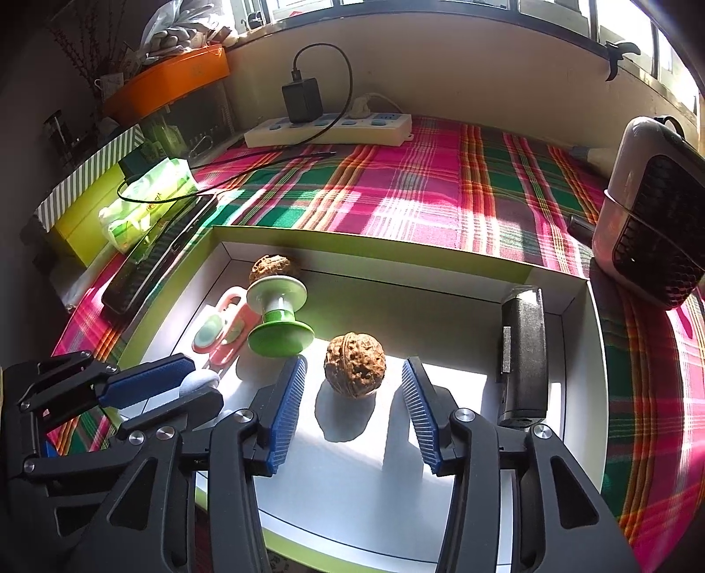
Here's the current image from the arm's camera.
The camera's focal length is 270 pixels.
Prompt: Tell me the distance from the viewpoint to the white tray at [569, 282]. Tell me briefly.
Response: Roughly 11.1 cm.

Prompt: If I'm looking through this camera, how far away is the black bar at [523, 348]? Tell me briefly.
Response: The camera is 10.1 cm from the black bar at [523, 348].

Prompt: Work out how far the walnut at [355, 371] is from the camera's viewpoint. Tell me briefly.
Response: That's 11.3 cm.

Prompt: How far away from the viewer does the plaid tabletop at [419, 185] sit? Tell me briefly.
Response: That's 23.2 cm.

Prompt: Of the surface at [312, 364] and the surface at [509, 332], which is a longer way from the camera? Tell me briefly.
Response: It's the surface at [312, 364].

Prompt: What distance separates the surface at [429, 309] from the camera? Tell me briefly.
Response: Around 14.9 cm.

